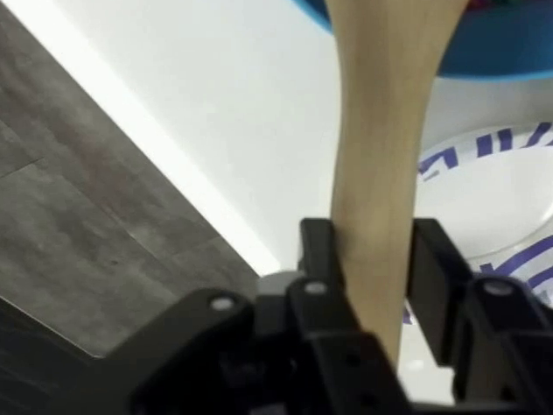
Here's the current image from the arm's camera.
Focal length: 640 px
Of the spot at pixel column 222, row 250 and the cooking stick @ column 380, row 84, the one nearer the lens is the cooking stick @ column 380, row 84.
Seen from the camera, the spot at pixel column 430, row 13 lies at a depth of 0.151 m.
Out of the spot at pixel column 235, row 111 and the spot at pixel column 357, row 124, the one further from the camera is the spot at pixel column 235, row 111.
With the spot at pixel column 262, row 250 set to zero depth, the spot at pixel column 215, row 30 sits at -0.110 m.
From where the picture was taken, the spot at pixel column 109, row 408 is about 0.091 m away.
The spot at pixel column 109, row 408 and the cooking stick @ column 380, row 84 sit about 0.098 m from each other.
